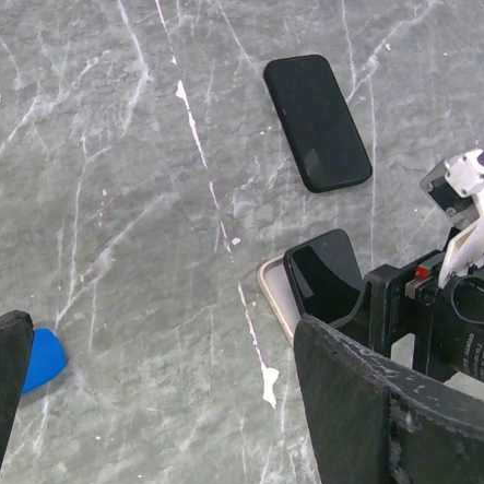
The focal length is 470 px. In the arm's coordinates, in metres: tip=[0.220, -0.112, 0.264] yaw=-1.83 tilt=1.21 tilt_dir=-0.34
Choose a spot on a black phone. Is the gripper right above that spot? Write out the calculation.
Black phone: pixel (321, 131)
Where the gripper would land: (108, 379)
Offset right in the picture ~ 0.199 m
Offset up in the picture ~ 0.250 m
Picture right, in the arm's axes = (cos(yaw), sin(yaw)) = (cos(-1.83), sin(-1.83)) = (-0.256, -0.967)
Picture up, in the arm's axes = (-sin(yaw), cos(yaw)) = (0.967, -0.256)
Move = offset right * picture right + offset up * picture up = 0.199 * (-0.256, -0.967) + 0.250 * (0.967, -0.256) = (0.191, -0.256) m
New position = tip + move = (0.220, -0.112) + (0.191, -0.256) = (0.411, -0.368) m
Length of the move = sqrt(0.191**2 + (-0.256)**2) = 0.319 m
Lined up (within 0.02 m)? 0.319 >= 0.02, so no
